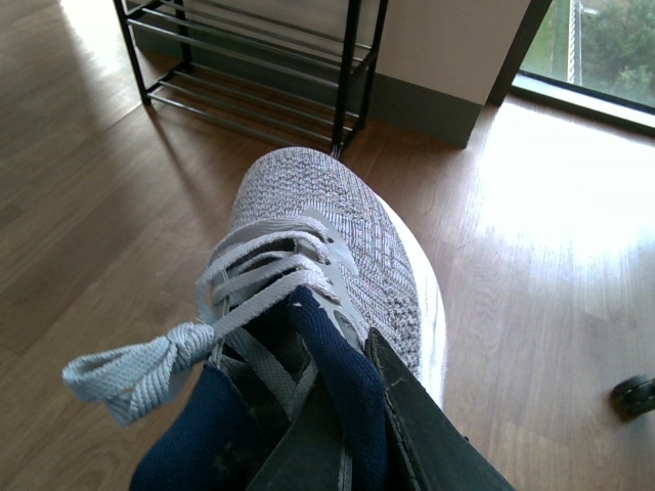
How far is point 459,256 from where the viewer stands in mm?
773

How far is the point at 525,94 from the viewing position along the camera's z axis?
1128 millimetres

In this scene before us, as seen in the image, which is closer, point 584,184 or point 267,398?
point 267,398

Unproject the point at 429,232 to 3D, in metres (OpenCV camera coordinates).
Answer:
(0.200, -0.035, 0.804)

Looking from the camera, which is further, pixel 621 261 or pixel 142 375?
pixel 621 261

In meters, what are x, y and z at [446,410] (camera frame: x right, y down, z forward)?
(0.171, 0.231, 0.584)

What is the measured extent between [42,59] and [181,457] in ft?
4.442

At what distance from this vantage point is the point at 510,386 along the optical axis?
2.029 ft

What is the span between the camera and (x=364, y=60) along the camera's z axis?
2.677 feet

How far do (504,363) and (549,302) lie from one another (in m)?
0.171

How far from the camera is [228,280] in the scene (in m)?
0.118

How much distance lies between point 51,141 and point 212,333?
0.997 meters

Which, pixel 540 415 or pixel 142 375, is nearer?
pixel 142 375

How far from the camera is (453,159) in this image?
0.984 meters

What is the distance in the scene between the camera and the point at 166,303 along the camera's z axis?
651 mm

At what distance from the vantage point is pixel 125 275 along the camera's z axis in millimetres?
677

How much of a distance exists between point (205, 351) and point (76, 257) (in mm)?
716

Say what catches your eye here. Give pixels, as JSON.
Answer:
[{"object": "window", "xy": [604, 52]}, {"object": "shoe rack", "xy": [257, 72]}]
